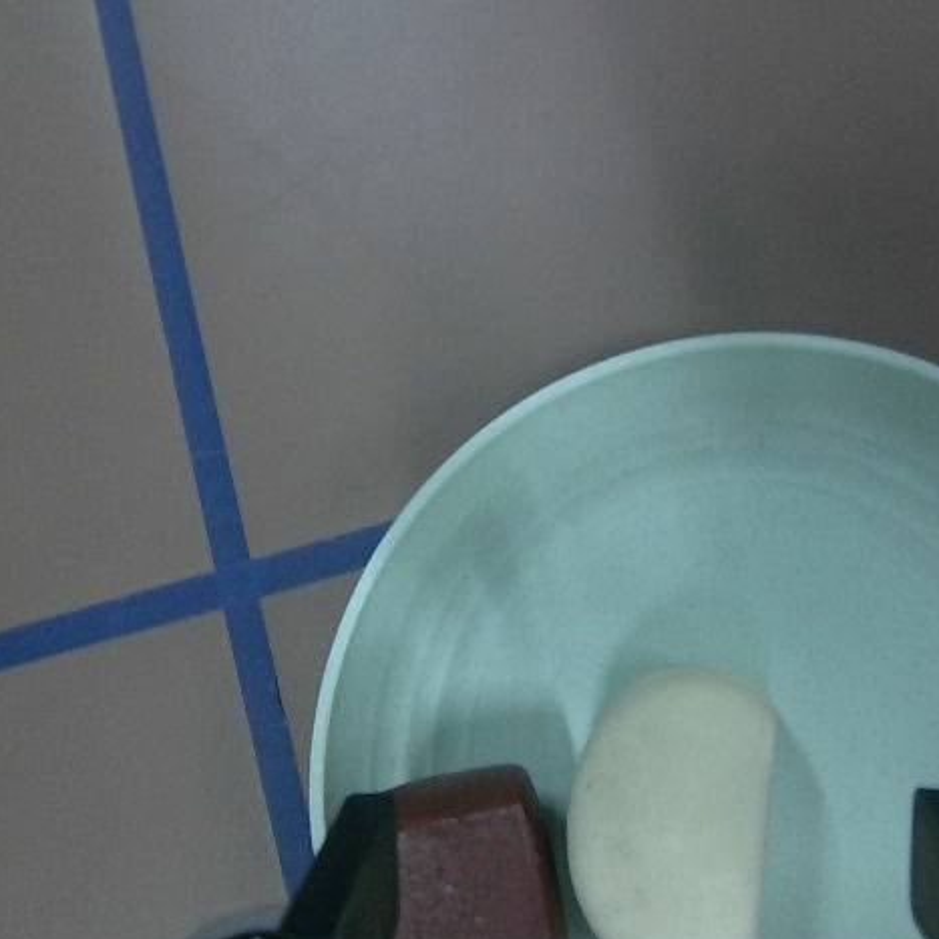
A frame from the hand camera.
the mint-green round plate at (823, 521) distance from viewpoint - 22 cm
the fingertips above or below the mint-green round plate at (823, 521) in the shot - below
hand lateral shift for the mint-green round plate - right: 5 cm
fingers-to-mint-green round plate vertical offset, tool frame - up: 4 cm
